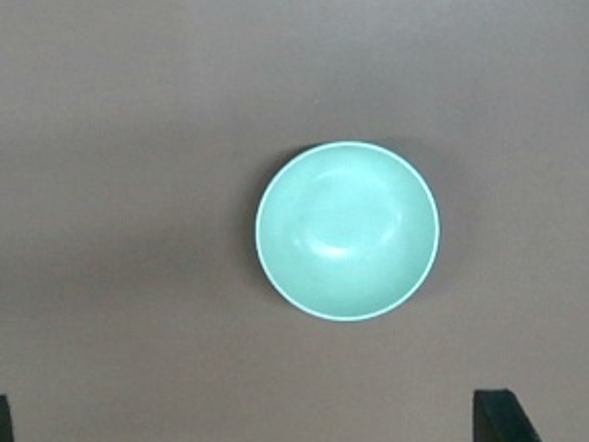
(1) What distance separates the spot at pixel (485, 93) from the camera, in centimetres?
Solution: Looks like 59.7 cm.
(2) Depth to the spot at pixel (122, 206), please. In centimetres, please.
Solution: Its depth is about 61.8 cm.
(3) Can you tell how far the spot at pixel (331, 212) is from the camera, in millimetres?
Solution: The depth is 614 mm.
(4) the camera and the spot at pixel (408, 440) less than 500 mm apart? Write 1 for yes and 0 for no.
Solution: 0
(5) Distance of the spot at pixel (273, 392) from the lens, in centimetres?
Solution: That's 65.4 cm.
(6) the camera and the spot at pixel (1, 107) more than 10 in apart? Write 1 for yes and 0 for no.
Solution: 1
